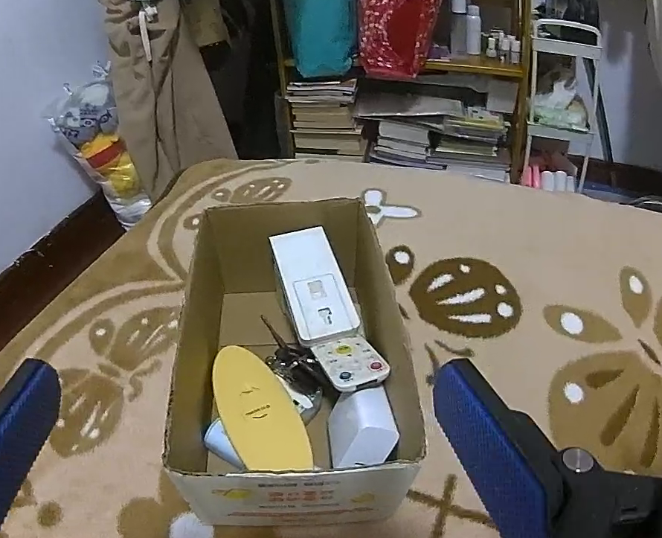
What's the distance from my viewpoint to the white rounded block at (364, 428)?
Approximately 28.3 centimeters.
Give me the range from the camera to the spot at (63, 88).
Approximately 111.7 centimeters.
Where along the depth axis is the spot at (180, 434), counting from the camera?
Approximately 26.3 centimeters.
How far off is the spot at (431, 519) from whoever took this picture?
Approximately 29.9 centimeters.
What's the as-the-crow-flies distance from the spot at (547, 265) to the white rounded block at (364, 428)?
Approximately 33.2 centimeters.
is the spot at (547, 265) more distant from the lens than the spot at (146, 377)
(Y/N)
Y.
